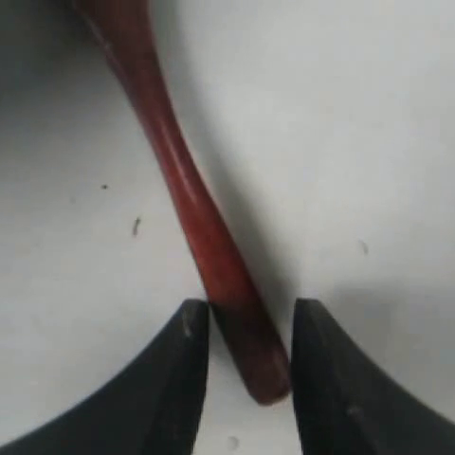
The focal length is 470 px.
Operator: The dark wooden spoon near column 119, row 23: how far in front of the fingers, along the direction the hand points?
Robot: Roughly 0.8 cm.
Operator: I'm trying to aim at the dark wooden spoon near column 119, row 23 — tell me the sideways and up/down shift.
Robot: Left by 2.9 cm and up by 7.4 cm.
